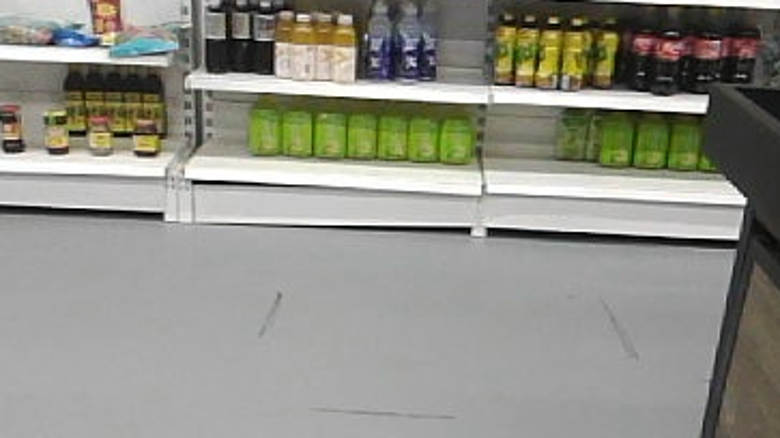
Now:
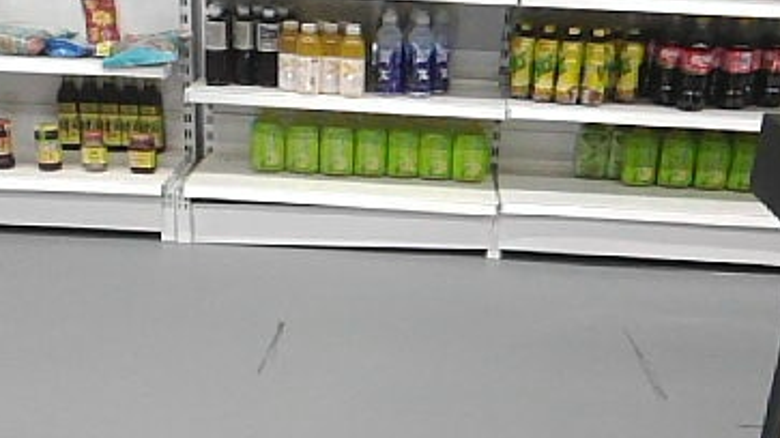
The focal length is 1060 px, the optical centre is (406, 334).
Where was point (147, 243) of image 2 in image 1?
[150, 223]
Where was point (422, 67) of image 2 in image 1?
[410, 55]
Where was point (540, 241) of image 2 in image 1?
[522, 219]
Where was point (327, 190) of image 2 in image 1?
[321, 171]
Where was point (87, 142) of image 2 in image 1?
[93, 128]
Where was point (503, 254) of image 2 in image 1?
[488, 231]
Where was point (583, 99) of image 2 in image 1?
[562, 85]
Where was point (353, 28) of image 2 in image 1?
[345, 19]
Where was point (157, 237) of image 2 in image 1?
[160, 217]
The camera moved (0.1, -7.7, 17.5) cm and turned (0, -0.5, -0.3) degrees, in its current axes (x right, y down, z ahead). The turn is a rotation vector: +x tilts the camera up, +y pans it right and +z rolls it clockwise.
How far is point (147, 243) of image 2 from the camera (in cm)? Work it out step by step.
Same point in image 1: (150, 223)
Lens distortion: small
Corrected for the turn = (150, 223) rotated by (0, 0.5, 0.3) degrees = (160, 222)
Disparity in y = 222 - 243 = -21 px
Pixels from centre = 222 - 334 = -112 px
Depth = (focal length * move down - pixels from centre * move ahead) / disparity = (1060 * (-7.7) - (-112) * 17.5) / (-21) = (-8162 - (-1960)) / (-21) = -6202 / (-21) = 295.3 cm
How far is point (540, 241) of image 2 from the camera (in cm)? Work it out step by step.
Same point in image 1: (522, 219)
Lens distortion: small
Corrected for the turn = (522, 219) rotated by (0, 0.5, 0.3) degrees = (532, 220)
Disparity in y = 220 - 241 = -21 px
Pixels from centre = 220 - 334 = -114 px
Depth = (focal length * move down - pixels from centre * move ahead) / disparity = (1060 * (-7.7) - (-114) * 17.5) / (-21) = (-8162 - (-1995)) / (-21) = -6167 / (-21) = 293.7 cm
